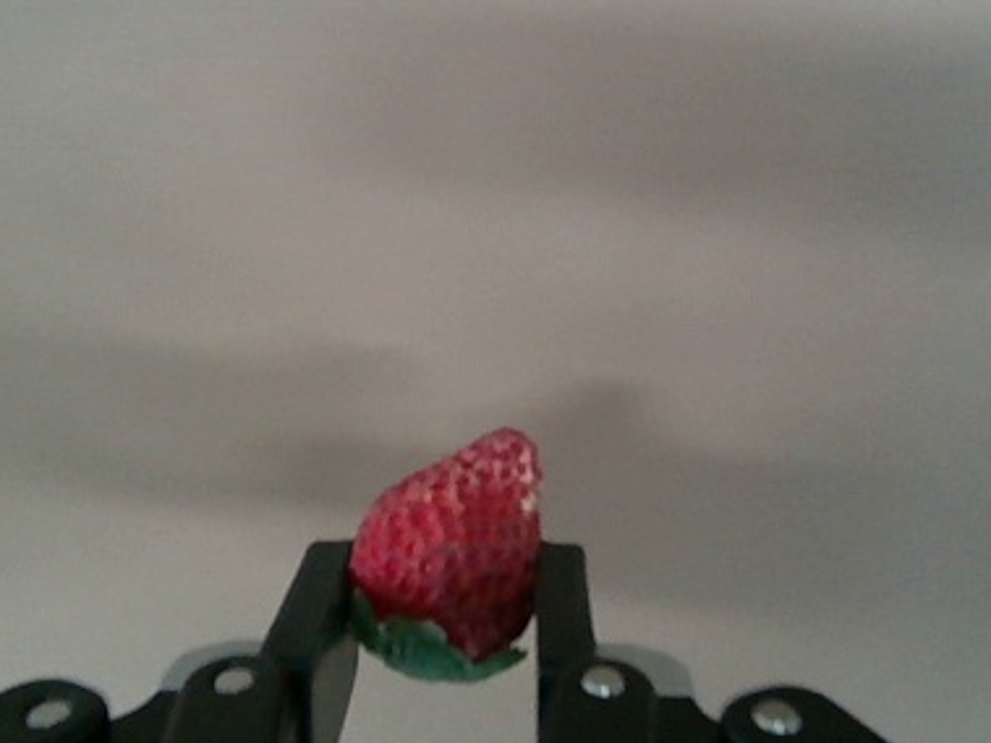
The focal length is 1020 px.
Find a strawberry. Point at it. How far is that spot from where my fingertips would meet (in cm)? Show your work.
Where the fingertips would meet: pixel (449, 605), depth ≈ 16.4 cm
Strawberry: pixel (443, 566), depth ≈ 13.8 cm
Ahead = object depth − fingertip depth = 13.8 − 16.4 = -2.6 cm
Right of the fingertips ≈ 0.1 cm
Down from the fingertips ≈ -1.5 cm
Straight-line distance = √(ahead² + right² + down²) = √((-2.6)² + 0.1² + (-1.5)²) = 3.0 cm
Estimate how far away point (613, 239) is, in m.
0.193
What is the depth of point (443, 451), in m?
0.210
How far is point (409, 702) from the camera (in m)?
0.232
